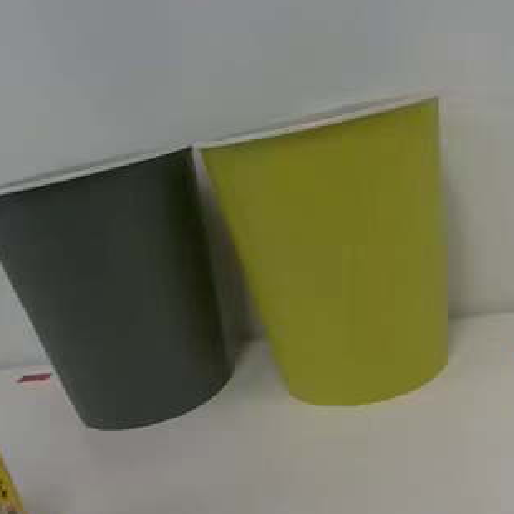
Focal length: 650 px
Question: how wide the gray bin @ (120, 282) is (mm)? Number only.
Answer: 165

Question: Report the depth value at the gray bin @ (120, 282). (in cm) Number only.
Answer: 53.9

